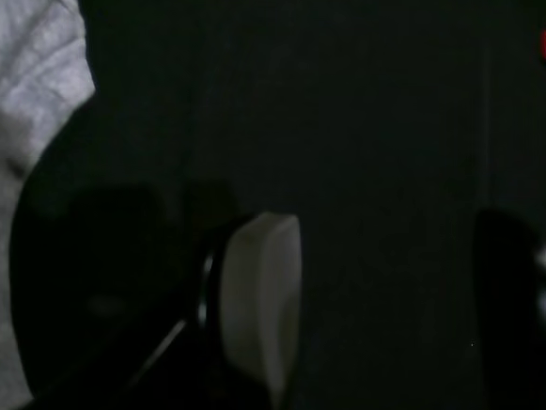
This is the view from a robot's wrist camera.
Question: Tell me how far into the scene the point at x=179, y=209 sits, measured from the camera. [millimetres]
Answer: 247 millimetres or so.

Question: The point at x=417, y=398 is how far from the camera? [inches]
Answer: Looks like 13.0 inches.

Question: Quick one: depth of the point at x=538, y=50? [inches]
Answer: 19.0 inches.

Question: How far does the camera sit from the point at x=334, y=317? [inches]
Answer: Close to 11.7 inches.

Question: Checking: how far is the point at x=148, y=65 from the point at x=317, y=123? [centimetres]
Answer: Estimated: 9.7 centimetres.

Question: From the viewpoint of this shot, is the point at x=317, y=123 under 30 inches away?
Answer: Yes

